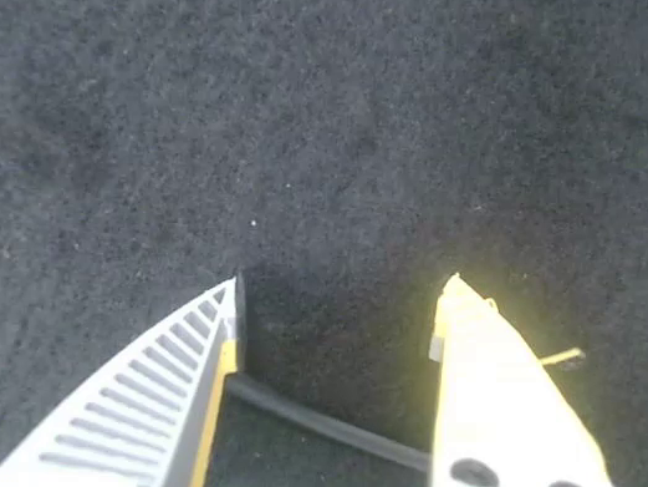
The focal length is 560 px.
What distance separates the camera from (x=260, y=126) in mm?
119

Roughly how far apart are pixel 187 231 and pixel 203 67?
3.4 centimetres

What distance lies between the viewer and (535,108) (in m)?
0.129

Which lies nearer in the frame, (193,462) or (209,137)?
(193,462)

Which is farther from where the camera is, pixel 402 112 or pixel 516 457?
pixel 402 112

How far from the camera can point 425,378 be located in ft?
0.429

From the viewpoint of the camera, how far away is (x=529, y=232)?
0.131m

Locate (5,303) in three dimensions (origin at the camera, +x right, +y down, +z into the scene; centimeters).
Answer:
(-6.5, 1.2, 11.4)

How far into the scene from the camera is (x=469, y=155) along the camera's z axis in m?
0.127

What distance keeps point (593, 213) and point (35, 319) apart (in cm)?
12.5

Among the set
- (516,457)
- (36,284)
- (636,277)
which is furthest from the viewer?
(636,277)

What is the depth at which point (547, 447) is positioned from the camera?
80 millimetres

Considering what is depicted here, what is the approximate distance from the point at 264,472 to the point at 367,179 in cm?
6.8

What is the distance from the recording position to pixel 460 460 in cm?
7.8

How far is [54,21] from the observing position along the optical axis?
110 mm

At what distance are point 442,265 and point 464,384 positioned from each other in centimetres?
4.0

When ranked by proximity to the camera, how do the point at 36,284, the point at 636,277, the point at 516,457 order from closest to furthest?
1. the point at 516,457
2. the point at 36,284
3. the point at 636,277

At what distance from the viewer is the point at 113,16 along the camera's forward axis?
11.1 cm

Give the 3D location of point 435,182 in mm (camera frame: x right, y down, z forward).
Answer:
(25, -14, 126)

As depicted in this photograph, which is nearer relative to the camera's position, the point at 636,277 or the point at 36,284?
the point at 36,284

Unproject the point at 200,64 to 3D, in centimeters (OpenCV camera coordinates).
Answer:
(-2.6, -3.7, 11.5)

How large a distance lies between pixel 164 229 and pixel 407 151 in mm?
55

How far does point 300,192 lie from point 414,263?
1.19 inches
